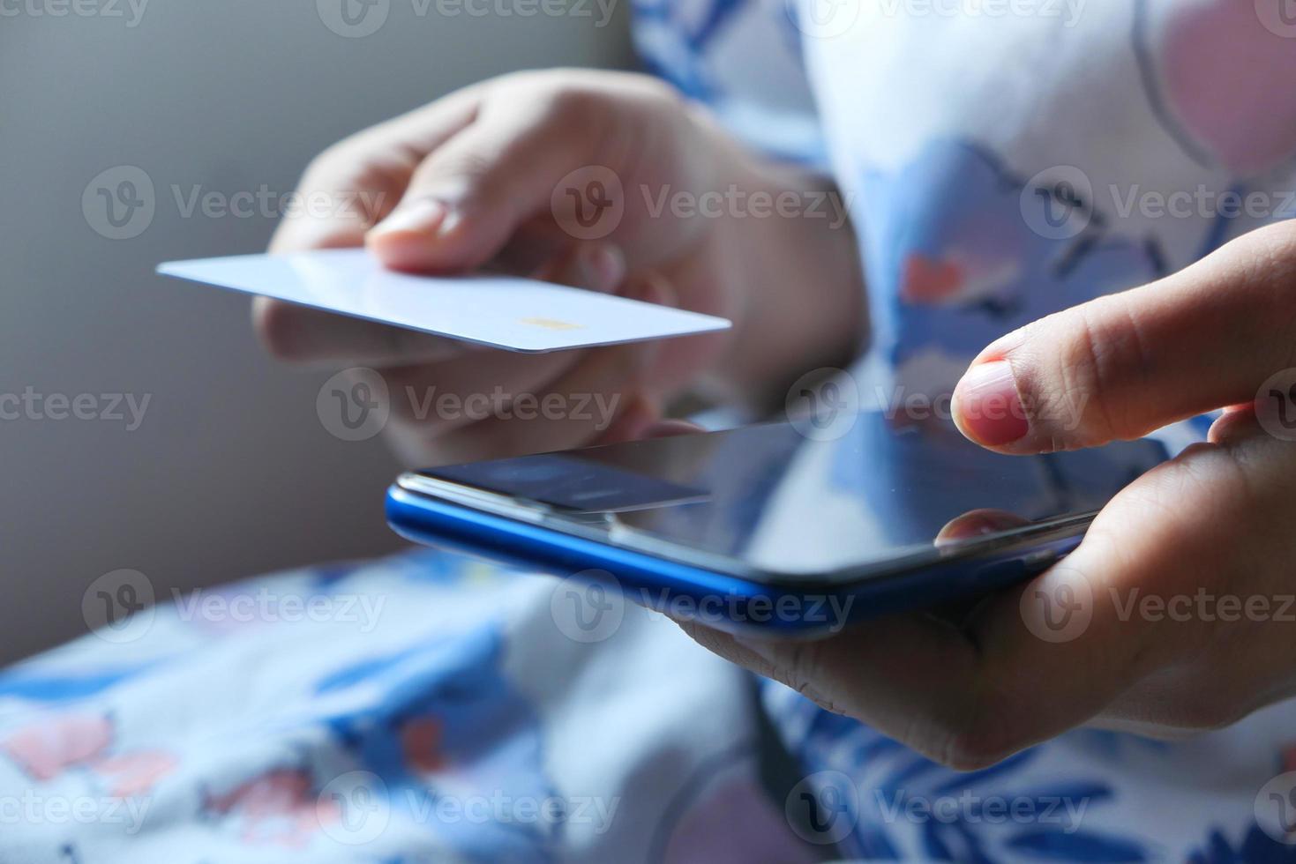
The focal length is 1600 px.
Measured from the camera, the smartphone is 23.2 centimeters away.
